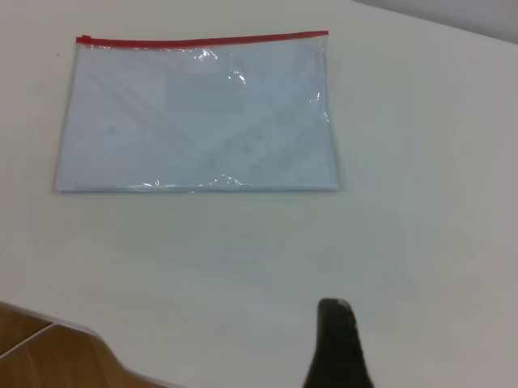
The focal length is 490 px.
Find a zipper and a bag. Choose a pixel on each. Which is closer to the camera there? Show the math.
Zipper: at (202, 42), depth ~ 66.4 cm
Bag: at (199, 116), depth ~ 59.9 cm
Comparison: 59.9 < 66.4
Closer to the camera: bag
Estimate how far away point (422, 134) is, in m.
0.614
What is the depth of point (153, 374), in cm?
44.2
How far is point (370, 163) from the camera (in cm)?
58.4
